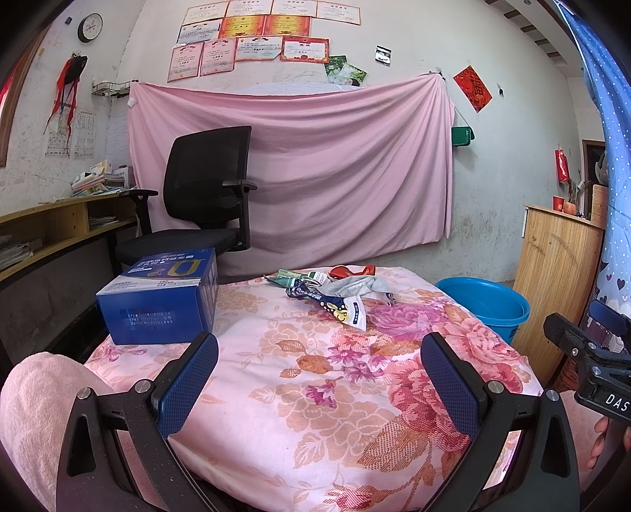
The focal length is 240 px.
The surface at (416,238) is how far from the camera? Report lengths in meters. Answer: 1.380 m
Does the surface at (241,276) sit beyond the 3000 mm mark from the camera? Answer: no
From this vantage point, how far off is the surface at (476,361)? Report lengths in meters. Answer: 0.209 m
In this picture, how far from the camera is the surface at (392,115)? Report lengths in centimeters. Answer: 115.3 cm
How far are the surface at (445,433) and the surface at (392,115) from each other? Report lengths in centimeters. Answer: 146.2 cm
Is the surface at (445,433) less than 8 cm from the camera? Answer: no
